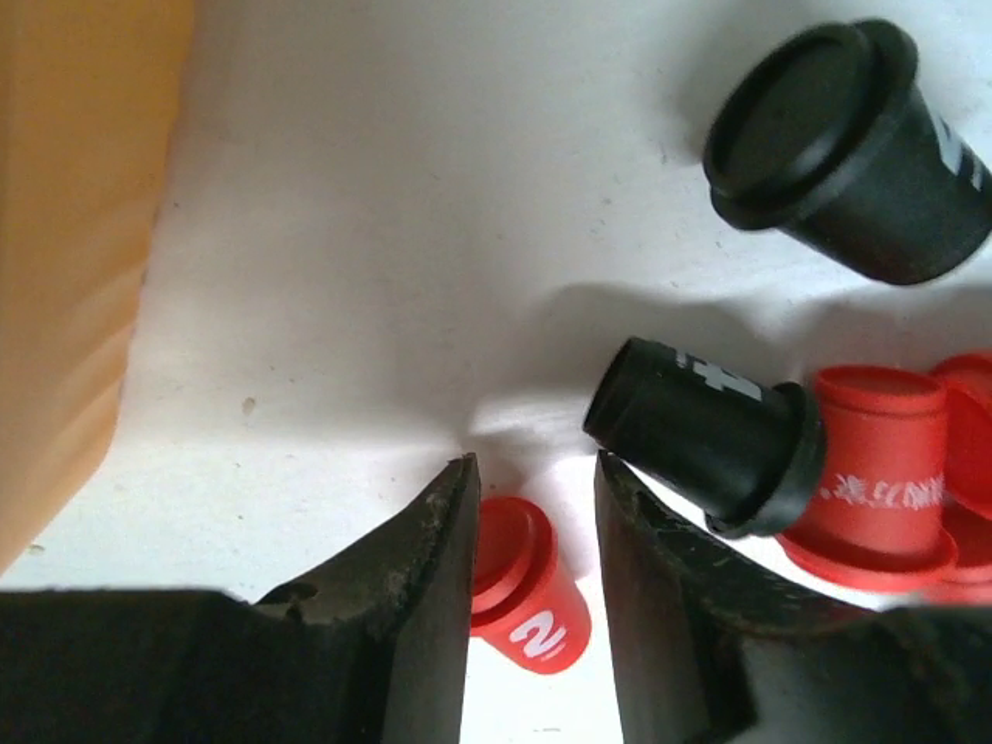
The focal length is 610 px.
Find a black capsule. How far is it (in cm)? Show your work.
Pixel: (707, 434)
Endpoints: (588, 409), (820, 478)
Size in the image = √((820 - 588)² + (478 - 409)²) = 242 px
Actual size ≈ 4.7 cm
Distance = focal length · actual size / size in the image = 610 · 4.7 / 242 = 11.8 cm
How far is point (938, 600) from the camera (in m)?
0.139
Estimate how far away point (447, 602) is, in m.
0.100
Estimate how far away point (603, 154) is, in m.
0.120
